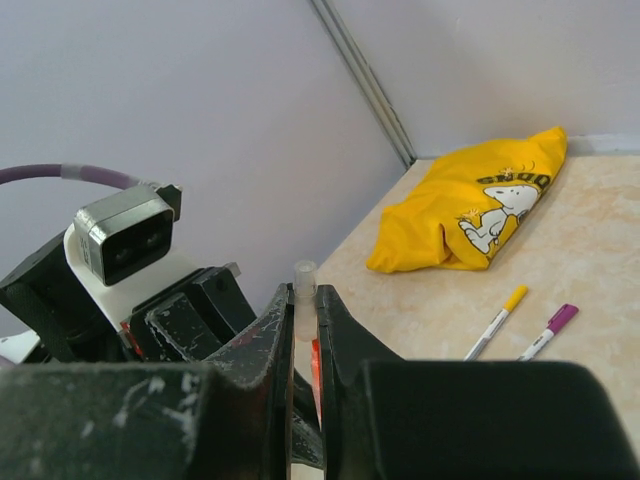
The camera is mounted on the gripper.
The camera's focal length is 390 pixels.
If you stretched a string from pixel (161, 118) straight to pixel (35, 385), how long would it be? No need to be exact. 749 millimetres.
Could you estimate how far pixel (252, 85) is from the camera? No need to be exact. 768 millimetres.
Relative to the camera, is pixel (163, 341) farther off than pixel (19, 97)? (Y/N) N.
Pixel (19, 97) to pixel (163, 341), how far? No need to be exact. 612 millimetres.
depth from camera for pixel (382, 32)
No need to be exact. 773 millimetres.
